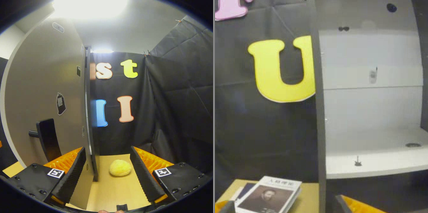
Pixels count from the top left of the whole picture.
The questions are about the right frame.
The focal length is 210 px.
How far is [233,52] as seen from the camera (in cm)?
81.4

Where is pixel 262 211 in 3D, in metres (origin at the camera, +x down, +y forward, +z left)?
(0.378, 0.541, 0.169)

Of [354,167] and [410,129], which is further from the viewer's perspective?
[410,129]

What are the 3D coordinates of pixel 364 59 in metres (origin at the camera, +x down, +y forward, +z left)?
(-0.174, 0.645, -0.145)

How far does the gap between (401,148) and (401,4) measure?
0.538 meters

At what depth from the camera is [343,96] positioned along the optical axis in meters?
0.672

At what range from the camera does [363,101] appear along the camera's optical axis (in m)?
0.672

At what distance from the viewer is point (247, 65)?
0.823 meters

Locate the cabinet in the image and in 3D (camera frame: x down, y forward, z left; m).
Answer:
(375, 85), at (-0.079, 0.660, -0.181)

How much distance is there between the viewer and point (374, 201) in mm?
530

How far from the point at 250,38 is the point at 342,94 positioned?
0.492 meters

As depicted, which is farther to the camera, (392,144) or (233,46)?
(233,46)

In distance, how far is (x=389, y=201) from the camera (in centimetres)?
52.6

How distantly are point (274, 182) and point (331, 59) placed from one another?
561mm

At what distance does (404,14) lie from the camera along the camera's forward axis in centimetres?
60.8

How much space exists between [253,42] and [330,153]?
0.629m

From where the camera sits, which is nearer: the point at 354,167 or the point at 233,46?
the point at 354,167

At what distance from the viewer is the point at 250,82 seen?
83.3 centimetres
